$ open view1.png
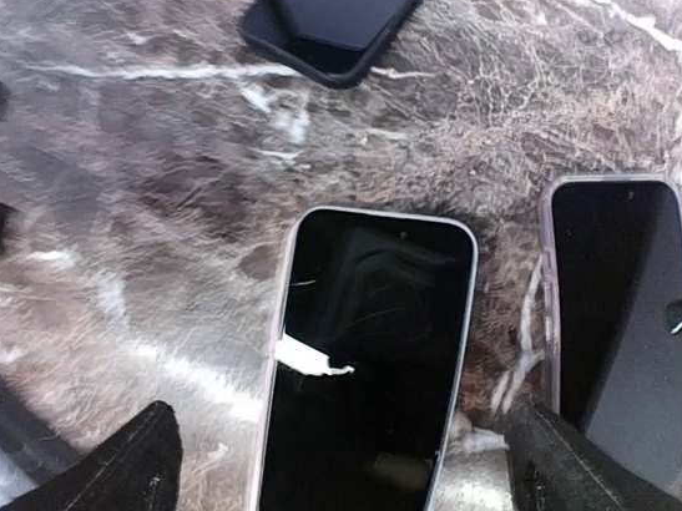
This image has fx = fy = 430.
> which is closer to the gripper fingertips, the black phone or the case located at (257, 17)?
the black phone
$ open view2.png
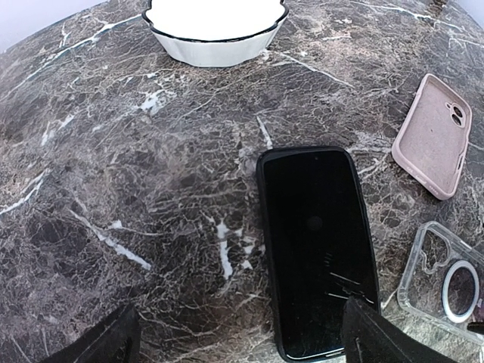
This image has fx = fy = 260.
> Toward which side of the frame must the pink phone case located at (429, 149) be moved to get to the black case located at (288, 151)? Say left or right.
left
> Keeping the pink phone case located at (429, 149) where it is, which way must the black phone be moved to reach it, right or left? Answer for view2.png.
right
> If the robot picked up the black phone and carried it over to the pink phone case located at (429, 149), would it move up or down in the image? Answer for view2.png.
up
